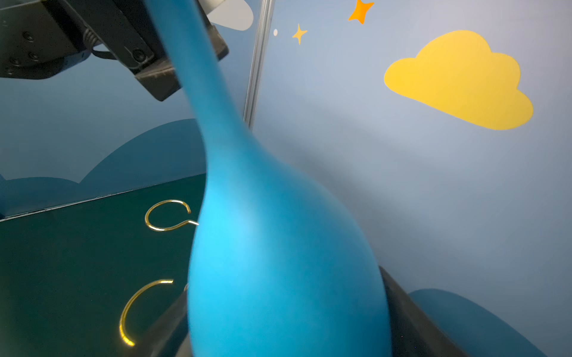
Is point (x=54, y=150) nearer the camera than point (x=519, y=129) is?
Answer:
No
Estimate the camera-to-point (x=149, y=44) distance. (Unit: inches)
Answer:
5.1 inches
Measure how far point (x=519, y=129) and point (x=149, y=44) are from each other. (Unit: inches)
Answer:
20.9 inches
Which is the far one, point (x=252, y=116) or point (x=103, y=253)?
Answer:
Point (x=252, y=116)
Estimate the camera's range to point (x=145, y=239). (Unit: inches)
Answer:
21.2 inches
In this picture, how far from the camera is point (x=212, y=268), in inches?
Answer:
2.4 inches
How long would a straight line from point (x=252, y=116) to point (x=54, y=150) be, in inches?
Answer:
23.6 inches
